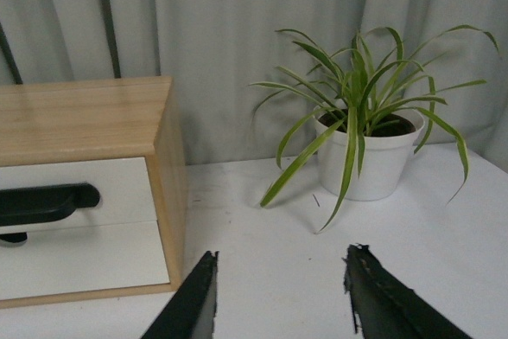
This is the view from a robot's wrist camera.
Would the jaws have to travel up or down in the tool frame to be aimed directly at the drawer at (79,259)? down
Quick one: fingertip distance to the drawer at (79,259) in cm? 36.2 centimetres
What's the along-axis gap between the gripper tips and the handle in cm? 19.3 centimetres
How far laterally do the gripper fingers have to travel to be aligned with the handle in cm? 20.2 centimetres left
